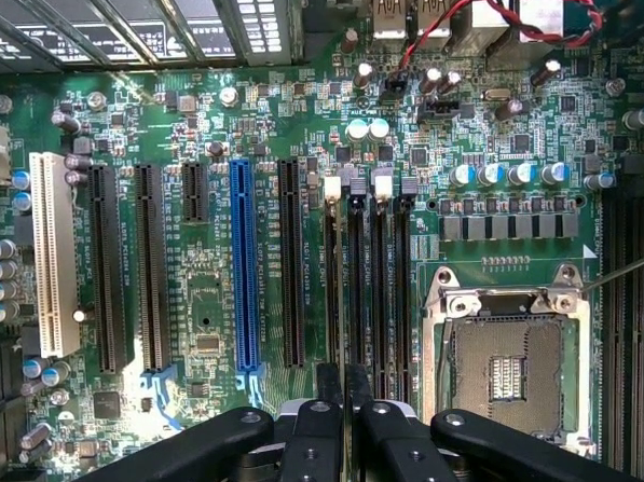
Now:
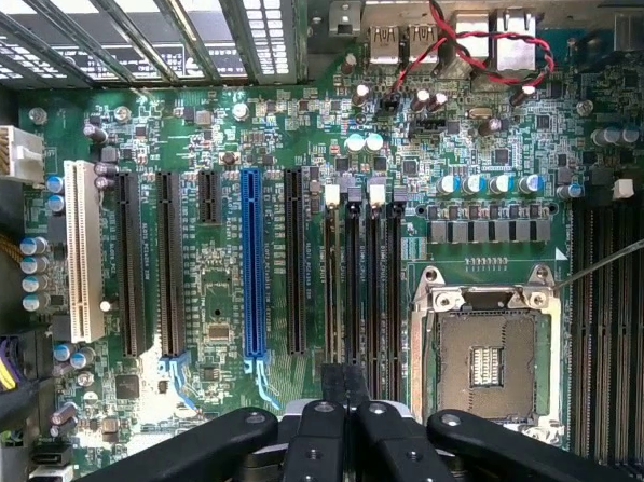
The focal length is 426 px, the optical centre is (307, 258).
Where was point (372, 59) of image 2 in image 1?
[376, 34]
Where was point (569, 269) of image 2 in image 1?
[598, 268]
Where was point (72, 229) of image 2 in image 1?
[40, 229]
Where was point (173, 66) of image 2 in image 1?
[153, 46]
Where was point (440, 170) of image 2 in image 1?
[453, 160]
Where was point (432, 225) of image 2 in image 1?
[444, 221]
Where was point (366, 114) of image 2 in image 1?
[369, 98]
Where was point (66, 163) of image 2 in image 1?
[32, 155]
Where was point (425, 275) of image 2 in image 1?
[438, 277]
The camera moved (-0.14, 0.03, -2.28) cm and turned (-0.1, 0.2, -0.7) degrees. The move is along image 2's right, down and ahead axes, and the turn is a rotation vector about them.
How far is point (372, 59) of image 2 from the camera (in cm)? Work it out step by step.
In image 1: (376, 34)
Lens distortion: small
Without the rotation = (376, 34) rotated by (0.1, -0.2, 0.7) degrees = (377, 34)
Disparity in y = 34 − 59 = -25 px
Pixels from centre = 34 − 258 = -224 px
Depth = (focal length × move down − pixels from centre × move ahead) ÷ disparity = (426 × 0.03 − (-224) × (-2.28)) ÷ (-25) = (12.78 − 510.72) ÷ (-25) = -497.94 ÷ (-25) = 19.9 cm
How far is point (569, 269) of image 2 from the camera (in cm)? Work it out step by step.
In image 1: (598, 268)
Lens distortion: small
Without the rotation = (598, 268) rotated by (0.1, -0.2, 0.7) degrees = (596, 271)
Disparity in x = 596 − 569 = 27 px
Pixels from centre = 596 − 307 = 289 px
Depth = (focal length × move right − pixels from centre × move ahead) ÷ disparity = (426 × (-0.14) − 289 × (-2.28)) ÷ 27 = (-59.64 − (-658.92)) ÷ 27 = 599.28 ÷ 27 = 22.2 cm
